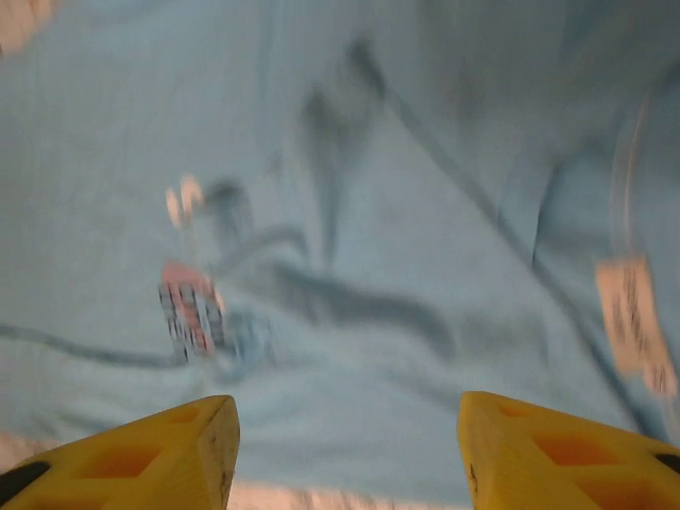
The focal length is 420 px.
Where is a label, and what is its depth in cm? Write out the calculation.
Location: (624, 281)
Opposite edges: (617, 261), (650, 390)
Size in pixels = sqrt((650 - 617)^2 + (390 - 261)^2) = 133 px
Actual size: about 5.1 cm
Depth = focal length * actual size / size in pixels = 420 * 5.1 / 133 = 16.1 cm
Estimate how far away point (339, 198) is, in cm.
19.4
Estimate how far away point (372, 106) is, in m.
0.178
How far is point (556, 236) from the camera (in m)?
0.160
